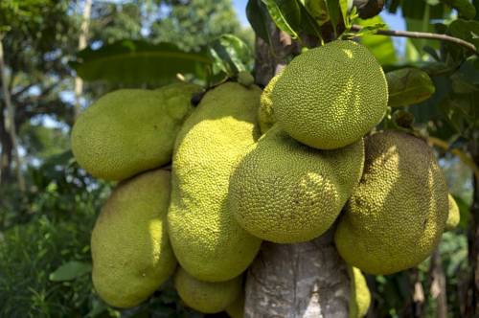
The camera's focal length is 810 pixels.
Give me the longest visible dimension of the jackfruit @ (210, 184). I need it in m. 0.46
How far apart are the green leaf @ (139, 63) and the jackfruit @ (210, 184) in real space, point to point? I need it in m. 1.10
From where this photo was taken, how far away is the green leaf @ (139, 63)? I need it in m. 2.84
